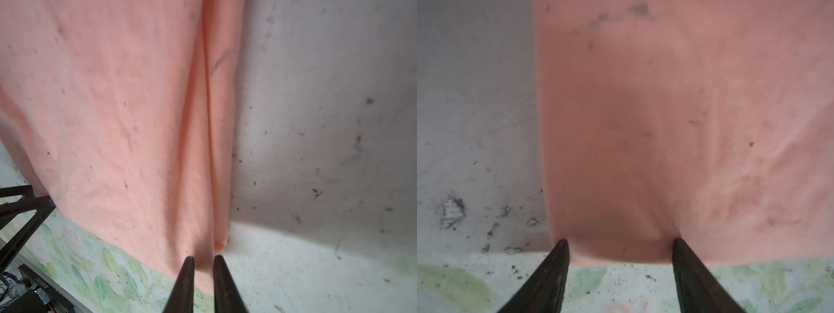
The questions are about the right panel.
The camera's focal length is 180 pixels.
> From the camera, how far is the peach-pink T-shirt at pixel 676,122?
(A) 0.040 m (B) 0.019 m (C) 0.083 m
C
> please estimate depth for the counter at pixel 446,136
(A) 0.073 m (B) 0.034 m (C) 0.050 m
A
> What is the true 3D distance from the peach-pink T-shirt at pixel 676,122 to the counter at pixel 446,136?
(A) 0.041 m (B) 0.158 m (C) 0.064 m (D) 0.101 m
D
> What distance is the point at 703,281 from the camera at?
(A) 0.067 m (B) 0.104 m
A
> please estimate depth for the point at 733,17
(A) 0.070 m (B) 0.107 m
A
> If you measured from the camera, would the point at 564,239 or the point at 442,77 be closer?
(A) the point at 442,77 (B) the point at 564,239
A
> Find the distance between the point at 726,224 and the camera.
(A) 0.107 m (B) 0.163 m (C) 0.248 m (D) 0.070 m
A
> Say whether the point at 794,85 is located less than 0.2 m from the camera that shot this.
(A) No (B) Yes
B
